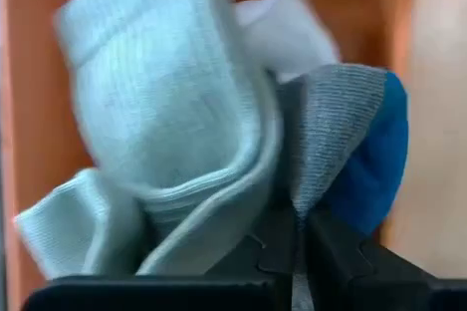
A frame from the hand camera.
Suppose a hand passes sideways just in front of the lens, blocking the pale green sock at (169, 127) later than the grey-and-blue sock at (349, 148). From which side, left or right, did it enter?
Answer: right
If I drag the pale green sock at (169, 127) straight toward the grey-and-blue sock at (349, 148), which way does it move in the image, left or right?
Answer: right
